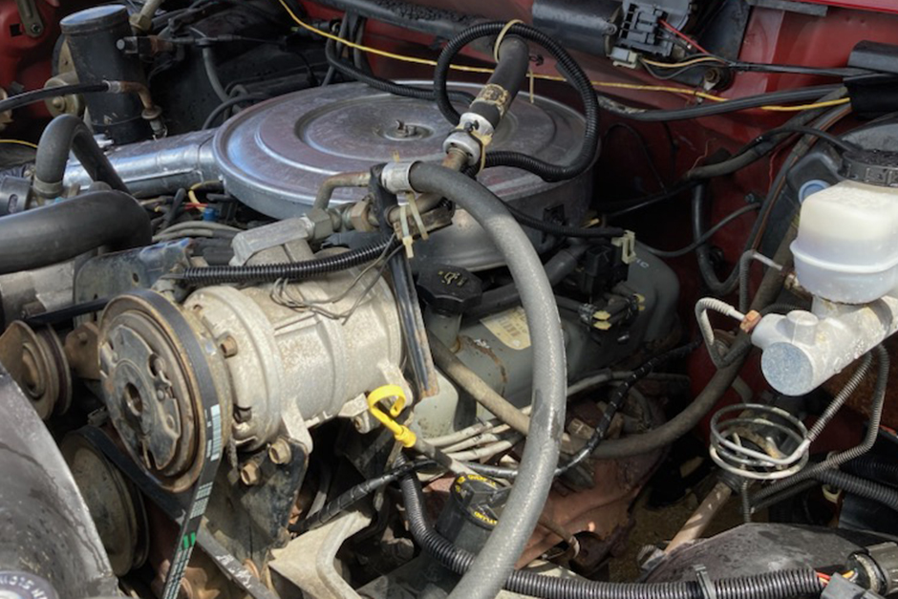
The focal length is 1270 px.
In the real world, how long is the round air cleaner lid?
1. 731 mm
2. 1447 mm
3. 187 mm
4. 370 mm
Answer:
4
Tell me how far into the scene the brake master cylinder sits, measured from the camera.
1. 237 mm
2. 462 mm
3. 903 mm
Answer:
3
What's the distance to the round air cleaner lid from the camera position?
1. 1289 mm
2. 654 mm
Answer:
1
